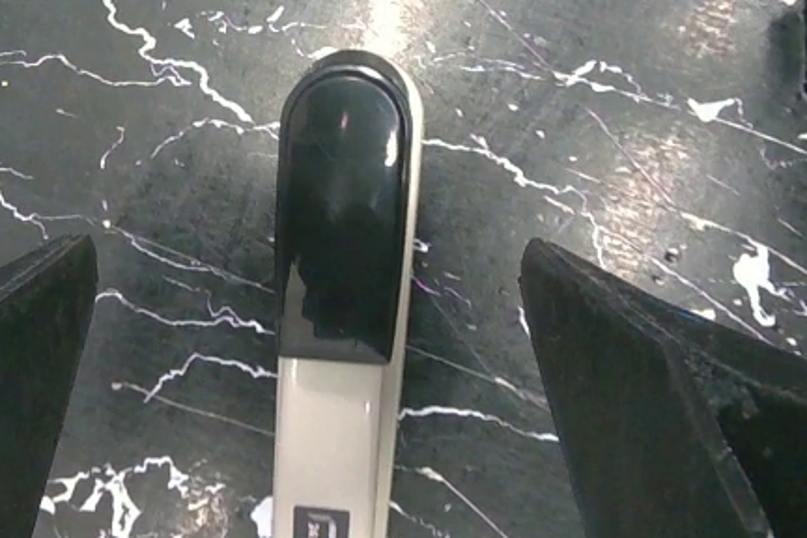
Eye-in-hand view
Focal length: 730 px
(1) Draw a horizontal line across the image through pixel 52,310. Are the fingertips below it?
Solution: no
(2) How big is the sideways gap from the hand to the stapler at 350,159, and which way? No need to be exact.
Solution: right by 8 mm
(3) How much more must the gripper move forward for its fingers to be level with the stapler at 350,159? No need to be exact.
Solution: 13 mm
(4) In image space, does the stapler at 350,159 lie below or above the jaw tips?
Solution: above
